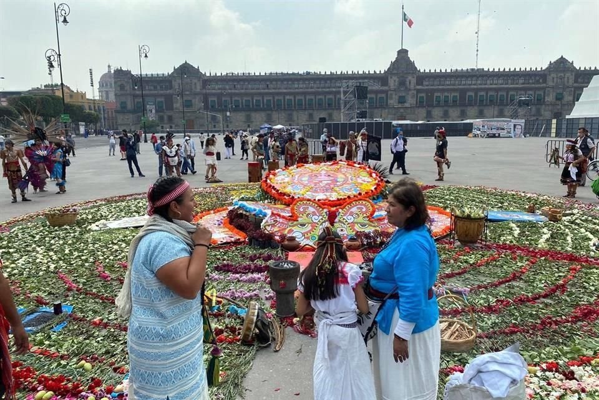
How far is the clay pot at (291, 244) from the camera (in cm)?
604.3
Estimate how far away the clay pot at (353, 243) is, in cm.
563.9
